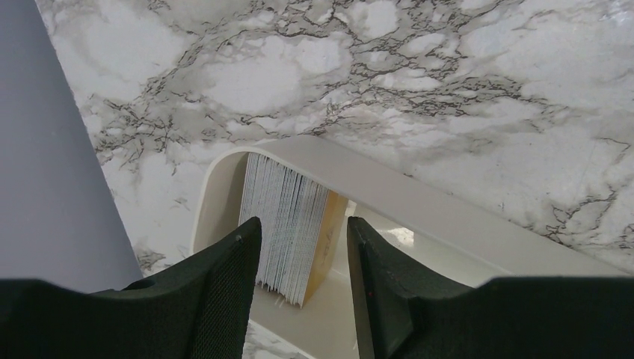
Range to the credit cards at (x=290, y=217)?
The depth at the credit cards at (x=290, y=217) is 0.187 meters.
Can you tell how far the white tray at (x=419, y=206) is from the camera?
From where the picture was taken, the white tray at (x=419, y=206) is about 0.168 meters away.
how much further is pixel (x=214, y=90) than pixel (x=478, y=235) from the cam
The extra depth of pixel (x=214, y=90) over pixel (x=478, y=235) is 0.094 meters.
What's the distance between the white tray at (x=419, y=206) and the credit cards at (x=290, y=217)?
The credit cards at (x=290, y=217) lie at a distance from the white tray at (x=419, y=206) of about 0.072 meters.
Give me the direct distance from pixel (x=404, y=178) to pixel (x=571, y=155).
Measured point to point, pixel (x=404, y=178) and pixel (x=571, y=155) are 0.093 meters apart.
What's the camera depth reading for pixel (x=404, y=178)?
Seen from the camera, pixel (x=404, y=178) lies at a depth of 0.208 meters.
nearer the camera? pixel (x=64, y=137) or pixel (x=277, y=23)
Out of pixel (x=64, y=137) and pixel (x=277, y=23), closest to the camera is pixel (x=277, y=23).
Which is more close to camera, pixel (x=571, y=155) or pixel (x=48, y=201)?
Of pixel (x=571, y=155) and pixel (x=48, y=201), the lower depth value goes to pixel (x=571, y=155).
